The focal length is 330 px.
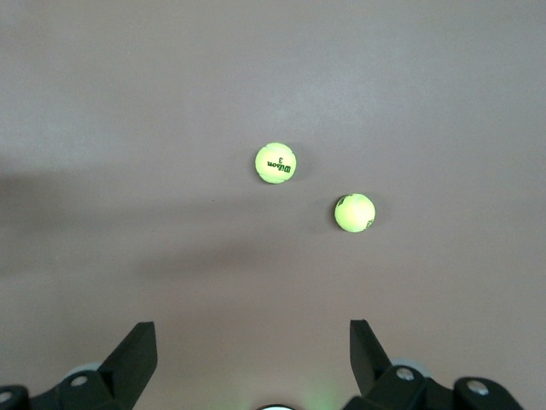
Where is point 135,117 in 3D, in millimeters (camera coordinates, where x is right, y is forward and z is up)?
(-248, 584, 158)

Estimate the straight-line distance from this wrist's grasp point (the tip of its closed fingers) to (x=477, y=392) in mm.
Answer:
99

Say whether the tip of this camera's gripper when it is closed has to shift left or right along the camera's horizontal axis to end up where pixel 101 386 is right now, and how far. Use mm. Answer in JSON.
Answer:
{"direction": "left", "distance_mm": 43}

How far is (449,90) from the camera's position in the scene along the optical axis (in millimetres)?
575

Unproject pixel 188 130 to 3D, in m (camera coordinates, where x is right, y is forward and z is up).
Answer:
(-0.155, 0.589, 0.136)

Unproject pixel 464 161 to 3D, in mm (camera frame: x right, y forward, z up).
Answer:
(346, 599, 81)

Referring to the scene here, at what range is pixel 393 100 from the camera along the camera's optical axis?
57.9 centimetres

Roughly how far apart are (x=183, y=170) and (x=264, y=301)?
0.295 m

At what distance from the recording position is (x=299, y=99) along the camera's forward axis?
0.579 meters

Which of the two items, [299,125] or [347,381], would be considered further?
[347,381]

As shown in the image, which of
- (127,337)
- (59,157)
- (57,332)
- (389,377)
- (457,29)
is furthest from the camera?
(57,332)

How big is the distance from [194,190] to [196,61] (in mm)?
225

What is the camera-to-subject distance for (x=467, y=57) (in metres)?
0.565

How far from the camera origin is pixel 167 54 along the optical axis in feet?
1.852

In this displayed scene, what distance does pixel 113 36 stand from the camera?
55.9 centimetres

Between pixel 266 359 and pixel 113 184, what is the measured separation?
45.6cm

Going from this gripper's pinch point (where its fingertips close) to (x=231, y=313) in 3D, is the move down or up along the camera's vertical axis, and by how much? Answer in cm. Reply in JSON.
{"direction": "down", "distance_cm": 15.2}

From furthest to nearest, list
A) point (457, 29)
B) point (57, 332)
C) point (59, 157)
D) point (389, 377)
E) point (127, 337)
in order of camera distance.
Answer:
point (57, 332) > point (59, 157) > point (457, 29) > point (127, 337) > point (389, 377)

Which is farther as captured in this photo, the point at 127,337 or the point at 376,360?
the point at 127,337

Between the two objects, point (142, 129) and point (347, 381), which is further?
point (347, 381)

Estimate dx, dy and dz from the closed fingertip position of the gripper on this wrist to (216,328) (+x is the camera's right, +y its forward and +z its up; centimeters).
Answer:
(-10.7, 49.7, -18.5)

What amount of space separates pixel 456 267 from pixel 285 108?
448mm

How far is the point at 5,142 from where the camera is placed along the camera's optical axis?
590 mm

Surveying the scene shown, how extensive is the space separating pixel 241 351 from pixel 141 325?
0.571m

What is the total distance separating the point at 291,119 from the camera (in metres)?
0.585

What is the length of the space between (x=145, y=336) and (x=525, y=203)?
0.711 metres

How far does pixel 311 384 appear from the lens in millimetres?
685
